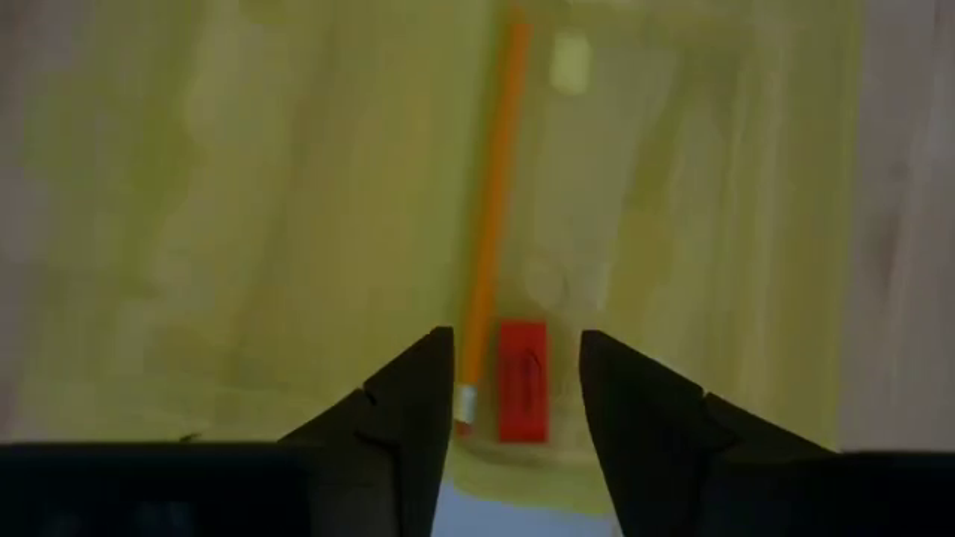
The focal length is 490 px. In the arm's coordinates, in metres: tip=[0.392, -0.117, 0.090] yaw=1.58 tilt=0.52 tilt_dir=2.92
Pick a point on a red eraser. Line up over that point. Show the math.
Red eraser: pixel (521, 382)
Spot straight below the gripper: (480, 354)
Gap right in the image ≈ 0.016 m
Gap up in the image ≈ -0.011 m
Image right, in the arm's axes = (cos(yaw), sin(yaw)) = (cos(1.58), sin(1.58)) = (-0.009, 1.000)
Image up, in the arm's axes = (-sin(yaw), cos(yaw)) = (-1.000, -0.009)
Move = gap right * image right + gap up * image up = 0.016 * (-0.009, 1.000) + (-0.011) * (-1.000, -0.009) = (0.011, 0.016) m
Goal = tip + move = (0.392, -0.117) + (0.011, 0.016) = (0.403, -0.101) m
Length of the move = sqrt(0.011^2 + 0.016^2) = 0.019 m
Lined up to begin with (within 0.02 m)? 0.019 < 0.02, so yes
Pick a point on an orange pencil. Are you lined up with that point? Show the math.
Orange pencil: pixel (488, 224)
Spot straight below the gripper: (480, 354)
Gap right in the image ≈ 0.003 m
Gap up in the image ≈ 0.054 m
Image right, in the arm's axes = (cos(yaw), sin(yaw)) = (cos(1.58), sin(1.58)) = (-0.009, 1.000)
Image up, in the arm's axes = (-sin(yaw), cos(yaw)) = (-1.000, -0.009)
Move = gap right * image right + gap up * image up = 0.003 * (-0.009, 1.000) + 0.054 * (-1.000, -0.009) = (-0.054, 0.003) m
Goal = tip + move = (0.392, -0.117) + (-0.054, 0.003) = (0.338, -0.114) m
Length of the move = sqrt((-0.054)^2 + 0.003^2) = 0.054 m
Lined up (within 0.02 m)? 0.054 >= 0.02, so no
